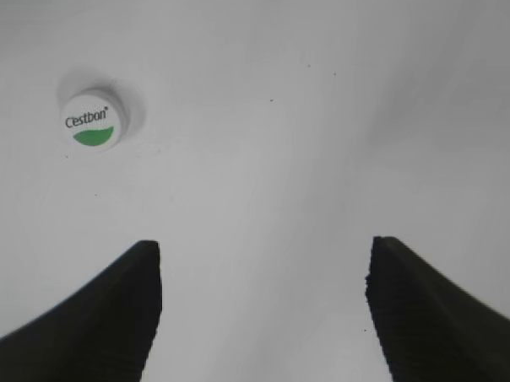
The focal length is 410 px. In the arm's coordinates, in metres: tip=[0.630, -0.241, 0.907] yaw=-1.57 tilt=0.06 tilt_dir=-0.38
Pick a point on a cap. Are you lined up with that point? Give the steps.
Cap: pixel (93, 118)
Going straight down, the gripper lands at: (258, 152)
Gap right in the picture ≈ -0.084 m
Gap up in the picture ≈ 0.023 m
Picture right, in the arm's axes = (cos(yaw), sin(yaw)) = (cos(-1.57), sin(-1.57)) = (0.001, -1.000)
Picture up, in the arm's axes = (-sin(yaw), cos(yaw)) = (1.000, 0.001)
Move = gap right × picture right + gap up × picture up = -0.084 × (0.001, -1.000) + 0.023 × (1.000, 0.001) = (0.023, 0.084) m
Goal = tip + move = (0.630, -0.241) + (0.023, 0.084) = (0.653, -0.157) m
Length of the move = √(0.023² + 0.084²) = 0.087 m
Lined up (within 0.02 m)? 0.087 ≥ 0.02, so no
